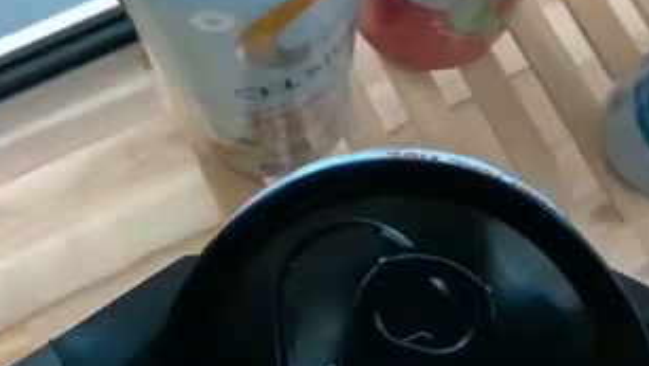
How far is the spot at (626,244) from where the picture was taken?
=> 25.8 cm
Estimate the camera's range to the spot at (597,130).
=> 26.7 cm
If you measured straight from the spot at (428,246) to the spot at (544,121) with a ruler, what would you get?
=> 19.9 cm
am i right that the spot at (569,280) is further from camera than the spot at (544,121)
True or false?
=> false
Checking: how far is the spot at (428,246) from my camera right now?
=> 8.7 cm
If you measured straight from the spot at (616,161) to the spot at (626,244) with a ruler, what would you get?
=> 3.2 cm
